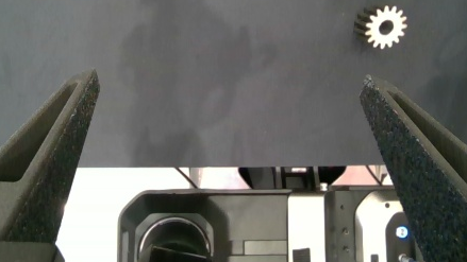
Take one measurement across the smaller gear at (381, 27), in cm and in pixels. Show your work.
True size ≈ 4.0 cm
Edge pixels: (378, 8), (384, 46)
Size in pixels = √((384 - 378)² + (46 - 8)²) = 38 px
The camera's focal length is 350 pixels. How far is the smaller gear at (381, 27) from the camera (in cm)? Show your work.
Depth = focal length × true size / size in pixels = 350 × 4.0 / 38 = 36.8 cm
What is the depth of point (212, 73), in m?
0.374
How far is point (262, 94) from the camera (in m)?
0.385
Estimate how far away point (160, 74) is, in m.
0.371
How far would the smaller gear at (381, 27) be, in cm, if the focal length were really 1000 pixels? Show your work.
Depth = focal length × true size / size in pixels = 1000 × 4.0 / 38 = 105.3 cm
